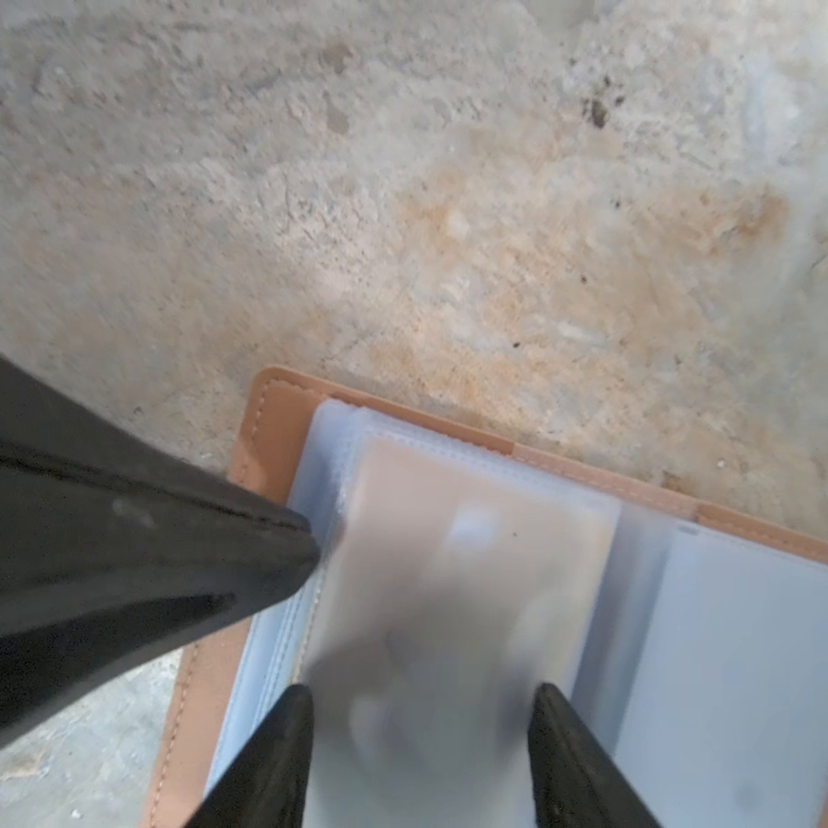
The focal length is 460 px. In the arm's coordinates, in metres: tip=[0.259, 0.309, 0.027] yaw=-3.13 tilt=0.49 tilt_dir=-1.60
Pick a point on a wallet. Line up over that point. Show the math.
Wallet: at (820, 668)
Spot straight below the gripper: (406, 679)
Offset right in the image ≈ 0.098 m
Offset up in the image ≈ 0.002 m
Image right, in the arm's axes = (cos(yaw), sin(yaw)) = (cos(-3.13), sin(-3.13)) = (-1.000, -0.012)
Image up, in the arm's axes = (-sin(yaw), cos(yaw)) = (0.012, -1.000)
Move = offset right · image right + offset up · image up = 0.098 · (-1.000, -0.012) + 0.002 · (0.012, -1.000) = (-0.098, -0.003) m
Goal = tip + move = (0.259, 0.309) + (-0.098, -0.003) = (0.161, 0.306) m
Length of the move = √((-0.098)² + (-0.003)²) = 0.098 m
Lined up before the move (within 0.02 m)? 0.098 ≥ 0.02, so no
